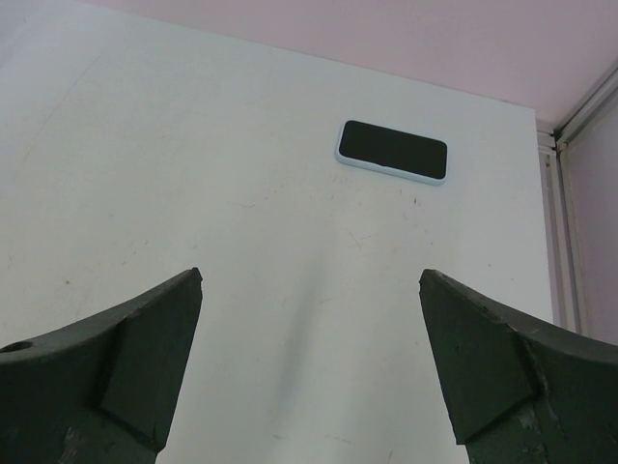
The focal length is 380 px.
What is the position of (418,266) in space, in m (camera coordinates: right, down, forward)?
(0.121, 0.036, 0.435)

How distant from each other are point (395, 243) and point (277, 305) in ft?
0.52

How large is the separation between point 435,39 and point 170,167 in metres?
0.41

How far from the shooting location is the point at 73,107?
508 millimetres

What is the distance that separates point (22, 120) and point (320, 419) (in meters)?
0.52

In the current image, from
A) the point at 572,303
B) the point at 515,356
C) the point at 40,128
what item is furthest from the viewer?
the point at 40,128

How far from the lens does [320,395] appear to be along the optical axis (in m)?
0.36

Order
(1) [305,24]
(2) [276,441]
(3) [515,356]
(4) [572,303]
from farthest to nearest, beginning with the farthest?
1. (1) [305,24]
2. (4) [572,303]
3. (2) [276,441]
4. (3) [515,356]

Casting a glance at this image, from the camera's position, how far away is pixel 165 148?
0.49 m

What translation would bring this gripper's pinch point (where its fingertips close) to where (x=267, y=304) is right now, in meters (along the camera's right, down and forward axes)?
(-0.047, 0.056, 0.248)

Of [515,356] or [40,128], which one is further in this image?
[40,128]

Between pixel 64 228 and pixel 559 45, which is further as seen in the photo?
pixel 559 45

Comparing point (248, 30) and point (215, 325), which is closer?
point (215, 325)

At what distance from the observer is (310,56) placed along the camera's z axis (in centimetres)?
59.8

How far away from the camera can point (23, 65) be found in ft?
1.76

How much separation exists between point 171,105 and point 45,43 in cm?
23.7

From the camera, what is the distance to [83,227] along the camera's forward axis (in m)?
0.42

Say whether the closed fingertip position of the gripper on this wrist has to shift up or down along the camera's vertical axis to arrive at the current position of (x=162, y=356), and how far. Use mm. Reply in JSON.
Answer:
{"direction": "down", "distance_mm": 19}

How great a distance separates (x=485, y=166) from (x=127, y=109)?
497 millimetres

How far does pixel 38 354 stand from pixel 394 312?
0.37 metres

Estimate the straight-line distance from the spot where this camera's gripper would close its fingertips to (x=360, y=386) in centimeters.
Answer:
25.6

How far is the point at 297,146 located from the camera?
19.91 inches

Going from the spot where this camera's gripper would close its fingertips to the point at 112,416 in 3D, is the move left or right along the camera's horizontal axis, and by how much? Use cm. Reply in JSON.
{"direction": "left", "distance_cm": 4.4}

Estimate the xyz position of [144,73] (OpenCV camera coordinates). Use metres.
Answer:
(-0.248, -0.236, 0.550)

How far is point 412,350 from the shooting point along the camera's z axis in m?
0.39

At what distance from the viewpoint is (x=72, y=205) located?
1.429ft

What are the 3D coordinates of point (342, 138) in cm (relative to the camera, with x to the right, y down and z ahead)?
(3.9, -12.9, 50.8)
